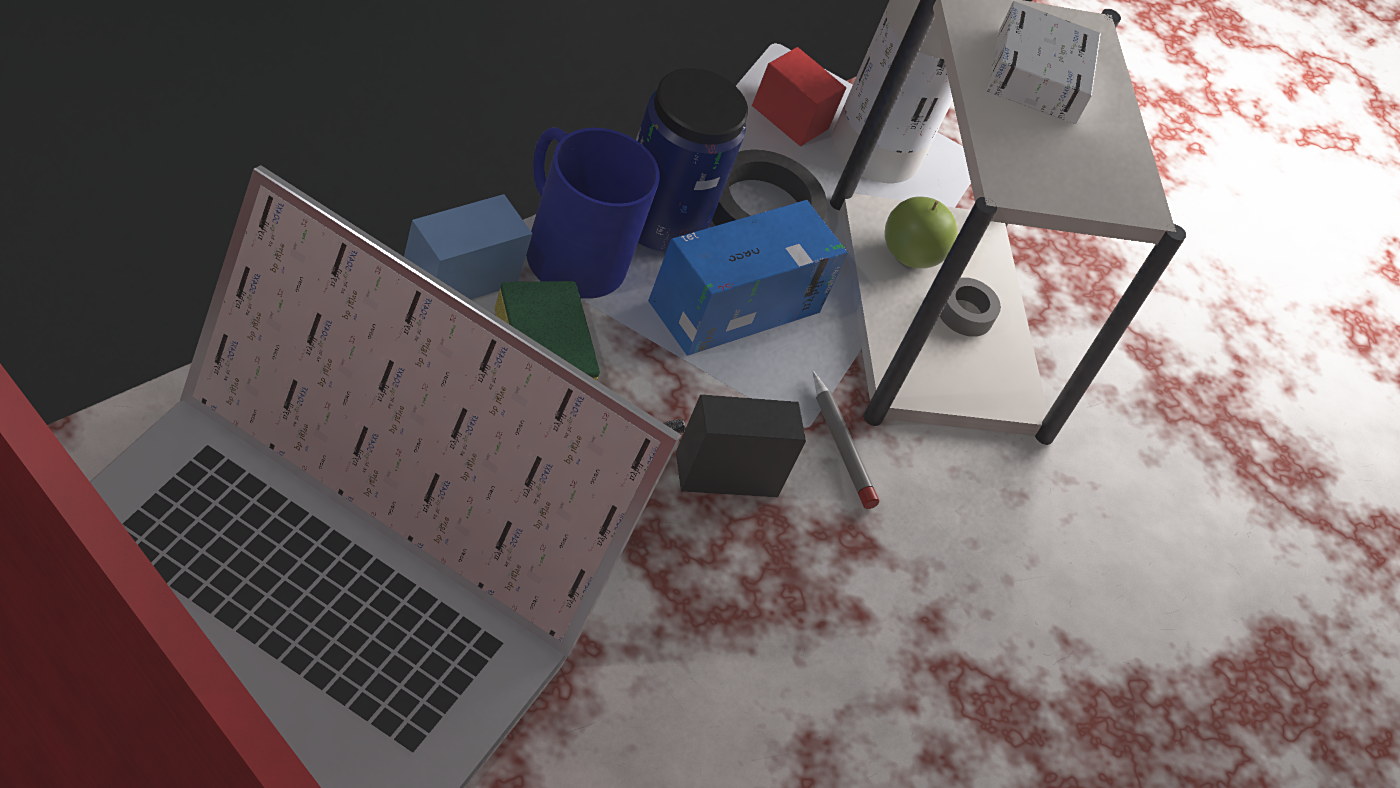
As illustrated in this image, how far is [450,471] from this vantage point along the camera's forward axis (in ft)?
4.673

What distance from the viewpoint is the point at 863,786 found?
1463 mm

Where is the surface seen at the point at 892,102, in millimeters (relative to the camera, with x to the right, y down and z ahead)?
(164, -249, 1737)

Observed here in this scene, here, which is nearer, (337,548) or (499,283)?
(337,548)

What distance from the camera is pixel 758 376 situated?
66.31 inches

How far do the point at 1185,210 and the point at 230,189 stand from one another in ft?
4.366

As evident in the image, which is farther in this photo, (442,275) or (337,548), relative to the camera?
(442,275)

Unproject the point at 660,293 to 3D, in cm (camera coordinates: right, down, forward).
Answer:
(-3.3, -8.3, 168.3)

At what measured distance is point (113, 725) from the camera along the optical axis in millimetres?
986

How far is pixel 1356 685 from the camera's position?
164.7 cm

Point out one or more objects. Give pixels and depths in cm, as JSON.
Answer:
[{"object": "jar", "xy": [690, 150], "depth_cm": 164.6}, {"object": "box", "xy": [1044, 62], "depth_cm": 157.1}]

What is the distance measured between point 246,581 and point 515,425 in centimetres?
22.3

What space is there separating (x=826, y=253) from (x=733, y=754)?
0.446 metres

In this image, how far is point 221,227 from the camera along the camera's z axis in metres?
2.670

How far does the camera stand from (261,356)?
4.764ft

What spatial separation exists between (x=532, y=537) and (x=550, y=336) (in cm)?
23.9

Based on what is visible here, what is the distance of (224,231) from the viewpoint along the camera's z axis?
2667 mm

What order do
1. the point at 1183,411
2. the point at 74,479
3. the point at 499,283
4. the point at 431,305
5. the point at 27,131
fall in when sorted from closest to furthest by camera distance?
1. the point at 74,479
2. the point at 431,305
3. the point at 499,283
4. the point at 1183,411
5. the point at 27,131
